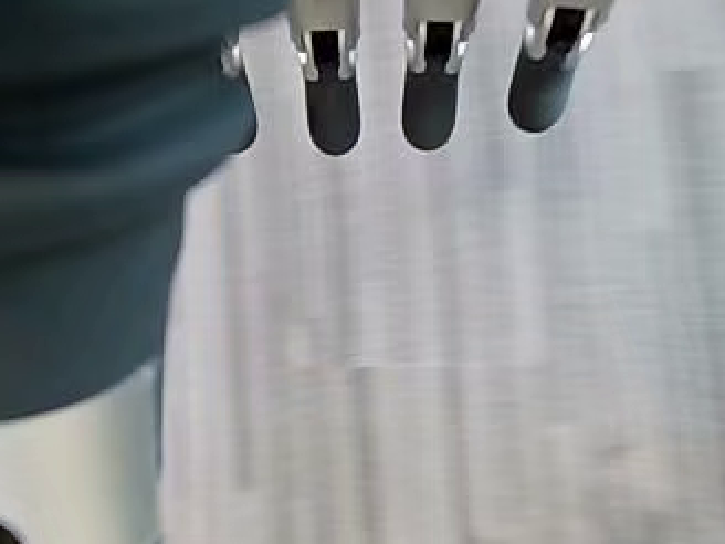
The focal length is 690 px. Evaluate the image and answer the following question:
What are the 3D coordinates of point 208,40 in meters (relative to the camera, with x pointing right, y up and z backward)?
(-0.013, 0.019, -0.056)

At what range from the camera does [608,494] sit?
666 millimetres

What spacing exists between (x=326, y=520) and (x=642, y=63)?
59.5 cm

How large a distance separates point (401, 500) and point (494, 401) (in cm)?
16.0

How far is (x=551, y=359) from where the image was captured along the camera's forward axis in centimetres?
69.8

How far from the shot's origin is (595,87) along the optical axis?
2.255ft

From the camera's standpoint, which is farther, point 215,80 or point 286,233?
point 286,233

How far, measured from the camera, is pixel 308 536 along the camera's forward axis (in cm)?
84.3

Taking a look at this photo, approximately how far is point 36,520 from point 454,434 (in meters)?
0.672

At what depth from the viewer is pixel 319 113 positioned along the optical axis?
149 millimetres

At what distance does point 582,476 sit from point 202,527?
0.525m

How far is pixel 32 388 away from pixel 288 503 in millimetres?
845

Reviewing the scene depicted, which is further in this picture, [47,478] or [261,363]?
[261,363]

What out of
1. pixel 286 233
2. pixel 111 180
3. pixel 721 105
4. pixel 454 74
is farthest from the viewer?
pixel 286 233

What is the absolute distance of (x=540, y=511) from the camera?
0.699 meters

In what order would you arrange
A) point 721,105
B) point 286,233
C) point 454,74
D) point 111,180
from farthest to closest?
point 286,233, point 721,105, point 454,74, point 111,180

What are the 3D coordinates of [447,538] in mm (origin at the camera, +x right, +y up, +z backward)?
(89, -283, -749)

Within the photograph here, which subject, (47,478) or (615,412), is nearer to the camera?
(47,478)

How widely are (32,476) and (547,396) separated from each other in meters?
0.670

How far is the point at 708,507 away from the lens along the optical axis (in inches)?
24.59

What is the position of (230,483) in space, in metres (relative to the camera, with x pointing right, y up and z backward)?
(-0.176, -0.283, -0.915)

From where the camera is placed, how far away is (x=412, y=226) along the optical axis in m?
0.786

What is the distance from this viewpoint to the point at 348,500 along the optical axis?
32.10 inches
